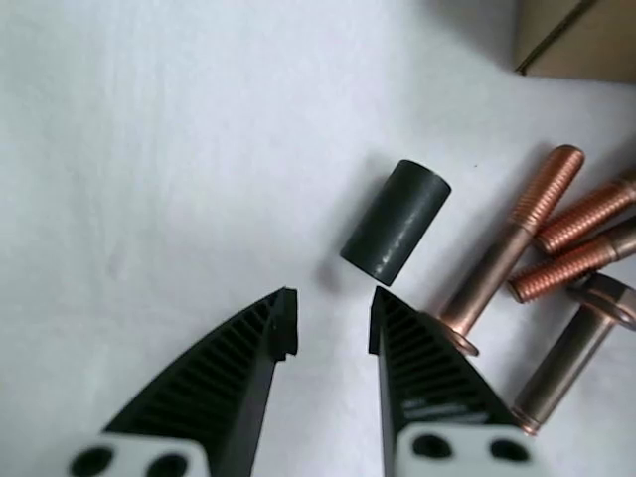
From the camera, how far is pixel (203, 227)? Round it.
15 centimetres
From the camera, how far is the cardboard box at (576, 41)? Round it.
12 centimetres
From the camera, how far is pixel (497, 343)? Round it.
14 centimetres
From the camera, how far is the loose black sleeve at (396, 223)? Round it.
13 centimetres
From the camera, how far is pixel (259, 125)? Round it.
15 centimetres
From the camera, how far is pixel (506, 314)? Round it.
14 centimetres
